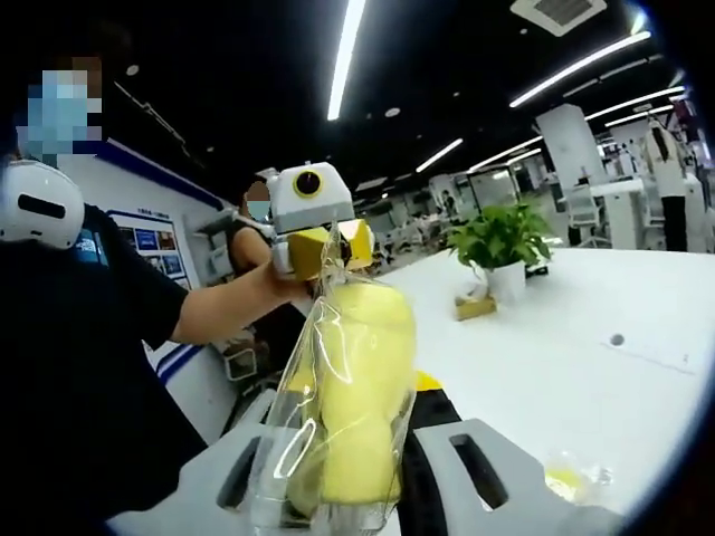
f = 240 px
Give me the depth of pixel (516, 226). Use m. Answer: Somewhere near 0.58 meters.
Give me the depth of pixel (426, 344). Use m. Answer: Somewhere near 0.64 meters.
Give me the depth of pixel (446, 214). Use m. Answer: Somewhere near 5.02 meters.
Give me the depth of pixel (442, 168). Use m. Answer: Somewhere near 4.82 meters.
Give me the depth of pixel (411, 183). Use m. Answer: Somewhere near 5.13 meters.
